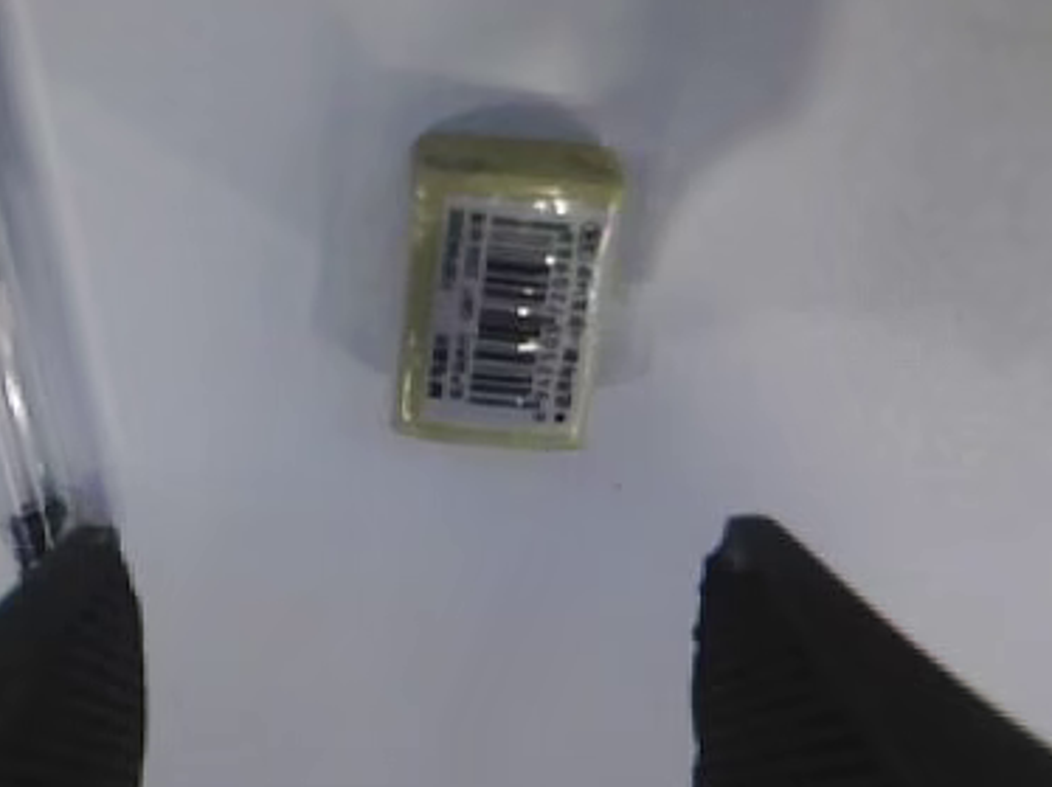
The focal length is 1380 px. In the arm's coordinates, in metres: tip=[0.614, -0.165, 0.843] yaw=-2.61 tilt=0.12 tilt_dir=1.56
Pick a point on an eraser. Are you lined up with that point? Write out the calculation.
Eraser: pixel (507, 321)
Spot straight below the gripper: (424, 357)
Error right in the image ≈ 0.009 m
Error up in the image ≈ 0.005 m
Image right, in the arm's axes = (cos(yaw), sin(yaw)) = (cos(-2.61), sin(-2.61)) = (-0.862, -0.507)
Image up, in the arm's axes = (-sin(yaw), cos(yaw)) = (0.507, -0.862)
Move = error right * image right + error up * image up = 0.009 * (-0.862, -0.507) + 0.005 * (0.507, -0.862) = (-0.005, -0.009) m
Goal = tip + move = (0.614, -0.165) + (-0.005, -0.009) = (0.609, -0.174) m
Length of the move = sqrt((-0.005)^2 + (-0.009)^2) = 0.010 m
Lined up (within 0.02 m)? 0.010 < 0.02, so yes
